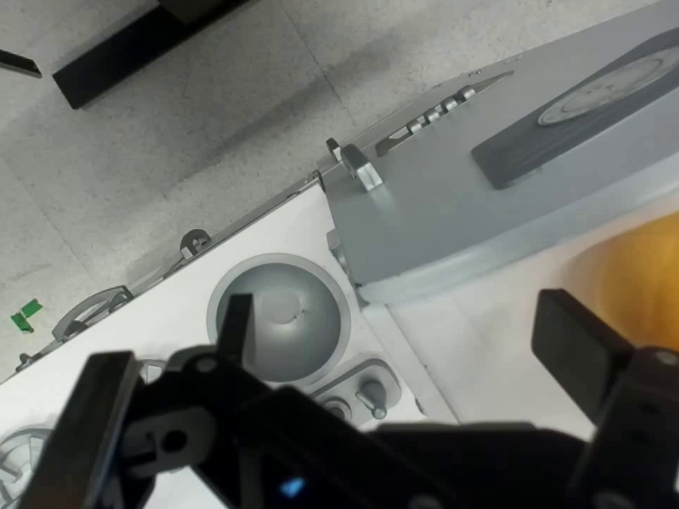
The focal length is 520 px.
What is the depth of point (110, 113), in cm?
100.0
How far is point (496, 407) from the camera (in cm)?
18.9
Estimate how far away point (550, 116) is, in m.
0.23
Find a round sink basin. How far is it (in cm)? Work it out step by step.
Location: (302, 317)
Endpoints: (227, 273), (337, 360)
Apparent span = √((337 - 227)² + (360 - 273)²) = 140 px
Physical span ≈ 16.7 cm
Depth = focal length × physical span / apparent span = 520 × 16.7 / 140 = 62.0 cm
